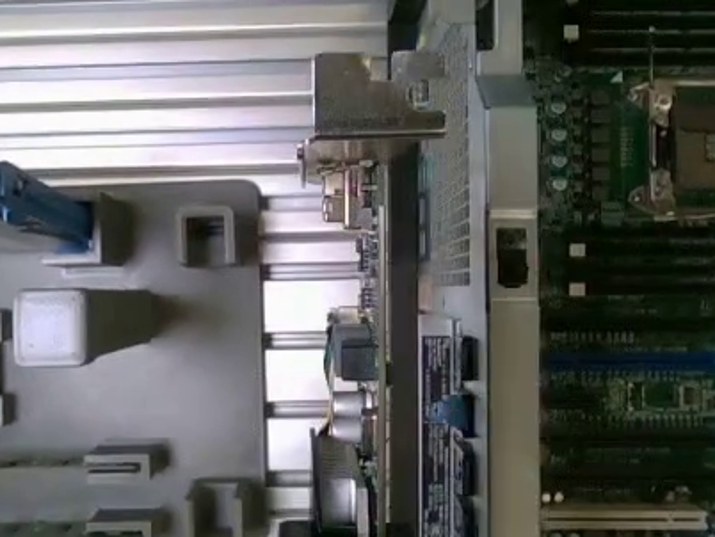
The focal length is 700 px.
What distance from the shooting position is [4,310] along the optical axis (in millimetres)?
378

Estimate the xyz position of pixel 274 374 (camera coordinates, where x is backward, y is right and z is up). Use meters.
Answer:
(-0.395, -0.047, -0.060)

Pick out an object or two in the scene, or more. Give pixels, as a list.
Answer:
- card (370, 319)

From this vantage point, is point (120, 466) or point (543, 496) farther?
point (543, 496)

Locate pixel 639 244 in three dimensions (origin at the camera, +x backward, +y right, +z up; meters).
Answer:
(-0.391, 0.151, 0.013)

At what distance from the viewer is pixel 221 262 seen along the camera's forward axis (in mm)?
372

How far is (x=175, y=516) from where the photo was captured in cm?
38.0

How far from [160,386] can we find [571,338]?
22.7cm

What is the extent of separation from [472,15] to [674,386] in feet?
0.800

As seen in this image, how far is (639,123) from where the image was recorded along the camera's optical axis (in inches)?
15.51

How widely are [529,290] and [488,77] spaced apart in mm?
76

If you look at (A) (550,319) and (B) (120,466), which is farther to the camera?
(A) (550,319)

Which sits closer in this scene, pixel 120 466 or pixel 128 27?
pixel 120 466

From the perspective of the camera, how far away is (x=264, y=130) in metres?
0.399

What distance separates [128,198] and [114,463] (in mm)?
147

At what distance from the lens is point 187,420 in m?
0.385

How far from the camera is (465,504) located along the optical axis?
0.249 meters

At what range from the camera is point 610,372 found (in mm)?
390
